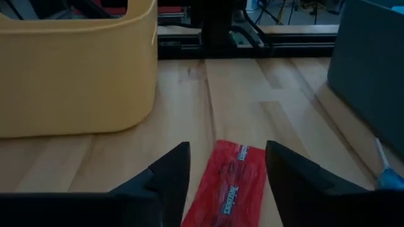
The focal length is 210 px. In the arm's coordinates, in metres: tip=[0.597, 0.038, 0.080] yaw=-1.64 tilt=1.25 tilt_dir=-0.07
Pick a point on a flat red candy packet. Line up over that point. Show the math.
Flat red candy packet: at (230, 183)
Spot straight below the gripper: (218, 218)
Offset right in the picture ≈ 0.013 m
Offset up in the picture ≈ 0.031 m
Picture right, in the arm's axes = (cos(yaw), sin(yaw)) = (cos(-1.64), sin(-1.64)) = (-0.069, -0.998)
Picture up, in the arm's axes = (-sin(yaw), cos(yaw)) = (0.998, -0.069)
Move = offset right × picture right + offset up × picture up = 0.013 × (-0.069, -0.998) + 0.031 × (0.998, -0.069) = (0.030, -0.015) m
New position = tip + move = (0.597, 0.038) + (0.030, -0.015) = (0.627, 0.023) m
Distance to move = √(0.030² + (-0.015)²) = 0.034 m
Lined up to begin with (within 0.02 m)? 0.034 ≥ 0.02, so no
